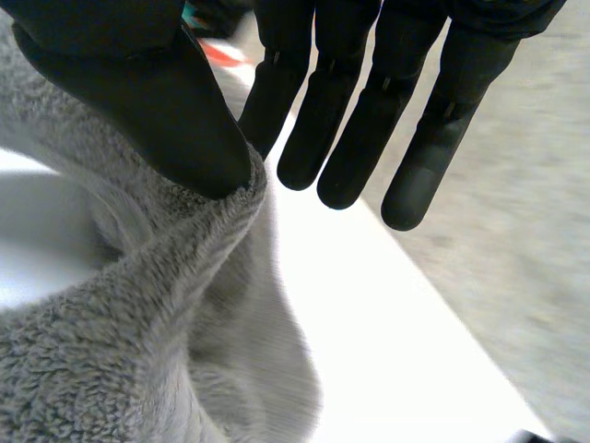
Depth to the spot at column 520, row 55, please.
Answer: Measured from the camera, the spot at column 520, row 55 is 59.3 cm away.
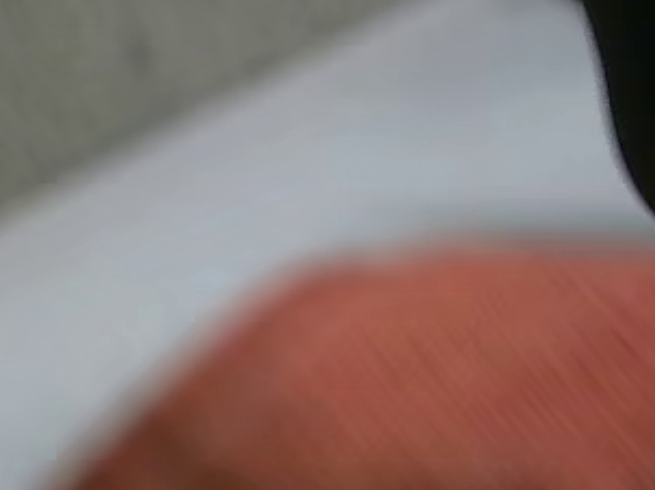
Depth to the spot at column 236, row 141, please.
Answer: Measured from the camera, the spot at column 236, row 141 is 60.3 cm away.
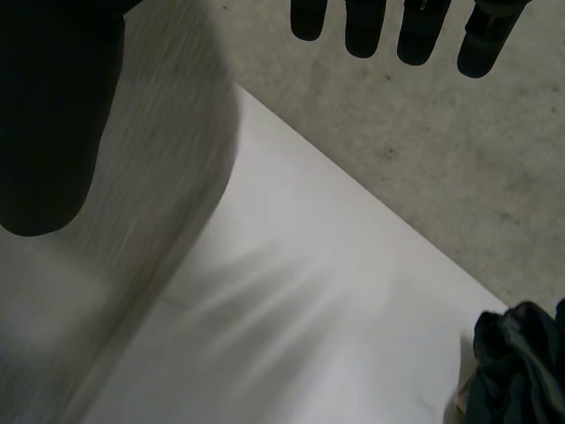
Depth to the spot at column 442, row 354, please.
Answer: Measured from the camera, the spot at column 442, row 354 is 38.1 cm away.
